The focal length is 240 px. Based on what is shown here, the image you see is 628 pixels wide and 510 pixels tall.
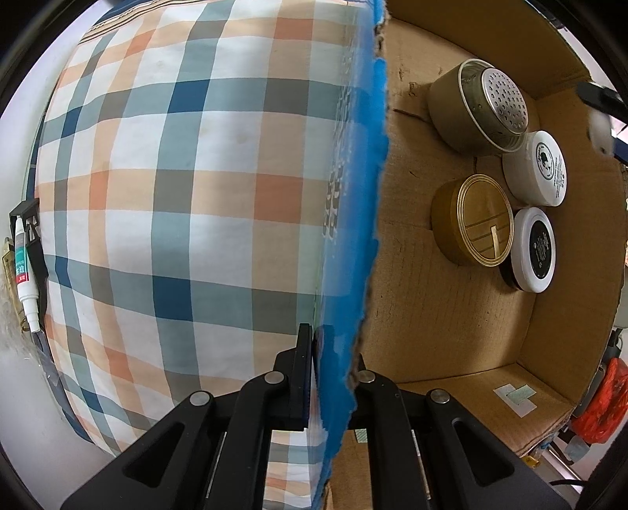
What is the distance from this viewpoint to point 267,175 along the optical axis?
0.144 metres

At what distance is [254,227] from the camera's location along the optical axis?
14.9 cm

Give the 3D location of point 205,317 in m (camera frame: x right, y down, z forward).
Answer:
(-0.077, 0.036, 0.154)

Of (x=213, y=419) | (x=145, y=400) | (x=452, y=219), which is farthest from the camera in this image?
(x=145, y=400)

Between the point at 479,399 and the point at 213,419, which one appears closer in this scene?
the point at 213,419

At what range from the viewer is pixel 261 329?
16.1 centimetres

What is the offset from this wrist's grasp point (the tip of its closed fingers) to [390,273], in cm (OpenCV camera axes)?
(5.1, -3.0, 2.6)

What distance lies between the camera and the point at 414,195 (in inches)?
6.03

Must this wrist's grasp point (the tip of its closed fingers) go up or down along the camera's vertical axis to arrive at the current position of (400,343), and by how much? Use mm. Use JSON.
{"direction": "down", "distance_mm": 24}

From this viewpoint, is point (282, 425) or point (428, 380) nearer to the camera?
point (282, 425)

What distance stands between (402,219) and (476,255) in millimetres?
57

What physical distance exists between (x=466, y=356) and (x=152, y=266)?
0.876 feet

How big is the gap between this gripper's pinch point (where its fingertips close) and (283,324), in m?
0.038

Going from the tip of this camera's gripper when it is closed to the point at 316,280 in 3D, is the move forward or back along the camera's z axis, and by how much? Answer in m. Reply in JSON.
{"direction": "forward", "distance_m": 0.028}

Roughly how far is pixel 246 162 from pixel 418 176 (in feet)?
0.386

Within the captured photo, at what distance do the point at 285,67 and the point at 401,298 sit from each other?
0.188m

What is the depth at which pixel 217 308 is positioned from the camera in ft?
0.507

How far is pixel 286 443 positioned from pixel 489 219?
9.85 inches

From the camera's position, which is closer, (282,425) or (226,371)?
(282,425)

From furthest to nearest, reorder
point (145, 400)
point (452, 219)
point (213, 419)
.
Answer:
point (145, 400) → point (452, 219) → point (213, 419)

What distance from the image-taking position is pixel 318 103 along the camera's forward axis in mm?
138

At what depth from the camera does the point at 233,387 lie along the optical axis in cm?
16.6

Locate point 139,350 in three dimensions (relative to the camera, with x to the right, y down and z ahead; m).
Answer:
(-0.146, 0.070, 0.151)

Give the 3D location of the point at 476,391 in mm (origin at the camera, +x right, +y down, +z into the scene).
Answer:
(141, 110, 155)

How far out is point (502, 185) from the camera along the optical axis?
16.1cm

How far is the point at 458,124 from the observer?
0.117 metres

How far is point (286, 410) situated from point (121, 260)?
162 mm
